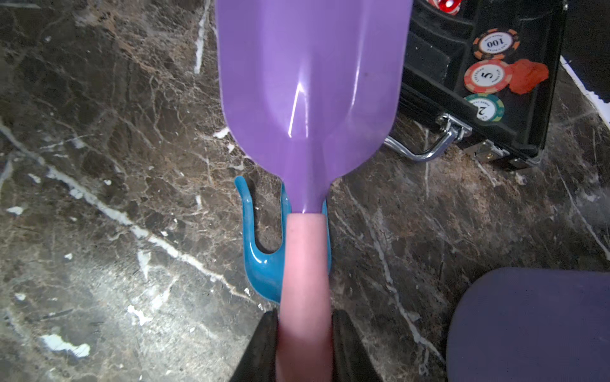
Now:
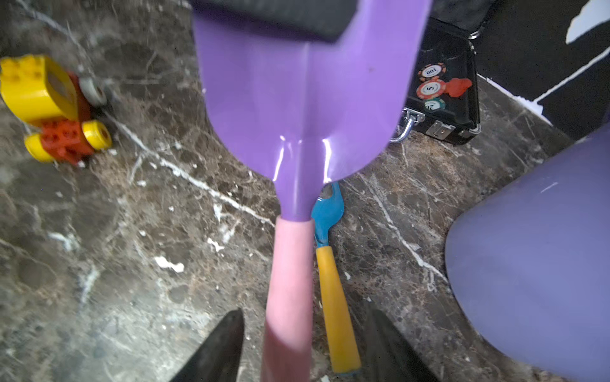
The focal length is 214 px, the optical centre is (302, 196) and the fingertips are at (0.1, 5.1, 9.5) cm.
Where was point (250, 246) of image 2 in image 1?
[192, 316]
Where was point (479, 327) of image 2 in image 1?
out of view
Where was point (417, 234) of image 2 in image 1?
[420, 299]
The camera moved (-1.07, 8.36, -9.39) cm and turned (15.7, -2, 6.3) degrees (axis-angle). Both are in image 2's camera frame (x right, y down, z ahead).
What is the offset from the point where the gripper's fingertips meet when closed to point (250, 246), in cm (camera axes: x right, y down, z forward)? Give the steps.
Same point in image 1: (192, 316)
Lens distortion: small
Without the rotation = (192, 316) rotated by (-15.7, 2, -6.3) degrees = (197, 421)
Shift in y = 421 - 246 = 175 px
Pixels from centre = 421 - 196 = 225 px
Depth = (focal length * move down - pixels from centre * move ahead) / shift = (214 * 8.36 - 225 * (-9.39)) / 175 = (1789.04 - (-2112.75)) / 175 = 3901.79 / 175 = 22.3 cm
Right of the camera: about -5.4 cm
Down from the camera: about 4.8 cm
Offset = (right, down, depth) - fingertips = (-5.4, 4.8, 22.3) - (0.1, 5.1, 9.5) = (-5.5, -0.3, 12.8) cm
Would closing now pinch that exact spot? no
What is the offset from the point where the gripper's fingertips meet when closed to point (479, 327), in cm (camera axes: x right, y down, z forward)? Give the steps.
Same point in image 1: out of view, so can't triangulate
Depth: about 21.2 cm
Right of the camera: about 17.7 cm
Down from the camera: about 12.1 cm
Offset = (right, down, depth) - fingertips = (17.7, 12.1, 21.2) - (0.1, 5.1, 9.5) = (17.6, 7.0, 11.7) cm
Would closing now pinch that exact spot? no
